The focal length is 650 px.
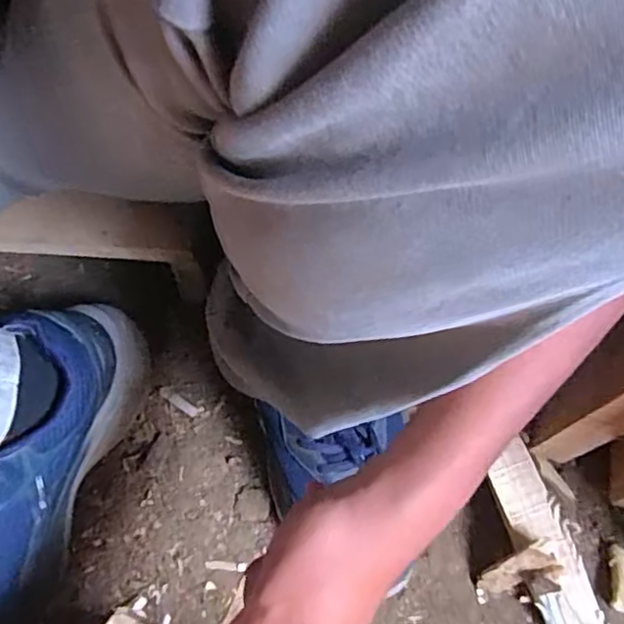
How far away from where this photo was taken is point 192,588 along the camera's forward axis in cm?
47.0

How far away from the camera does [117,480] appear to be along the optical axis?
0.50m

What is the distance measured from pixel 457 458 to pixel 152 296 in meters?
0.37

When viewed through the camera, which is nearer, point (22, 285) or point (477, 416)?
point (477, 416)

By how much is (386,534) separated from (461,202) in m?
0.19

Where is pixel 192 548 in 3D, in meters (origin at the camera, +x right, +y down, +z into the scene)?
(-0.089, 0.177, 0.480)

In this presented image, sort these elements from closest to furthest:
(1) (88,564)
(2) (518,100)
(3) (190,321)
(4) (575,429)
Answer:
(2) (518,100), (4) (575,429), (1) (88,564), (3) (190,321)

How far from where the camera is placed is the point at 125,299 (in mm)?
565

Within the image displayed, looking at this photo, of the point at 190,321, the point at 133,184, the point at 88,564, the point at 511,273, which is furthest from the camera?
the point at 190,321

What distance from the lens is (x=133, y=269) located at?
56.2cm

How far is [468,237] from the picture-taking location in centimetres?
12.1

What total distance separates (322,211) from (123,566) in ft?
1.40

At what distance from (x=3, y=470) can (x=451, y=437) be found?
0.945 feet

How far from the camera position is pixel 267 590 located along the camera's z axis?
0.27m

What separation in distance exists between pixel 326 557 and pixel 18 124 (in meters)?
0.27

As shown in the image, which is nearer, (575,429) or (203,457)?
(575,429)

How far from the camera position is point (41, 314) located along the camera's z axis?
1.421 feet

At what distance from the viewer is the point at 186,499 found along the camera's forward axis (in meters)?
0.49

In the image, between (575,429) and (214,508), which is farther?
(214,508)

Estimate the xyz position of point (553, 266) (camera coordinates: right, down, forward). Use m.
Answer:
(0.046, -0.008, 0.123)

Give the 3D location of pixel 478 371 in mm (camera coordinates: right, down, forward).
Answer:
(51, 19, 198)

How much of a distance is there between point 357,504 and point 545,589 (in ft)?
0.81

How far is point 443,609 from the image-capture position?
464mm
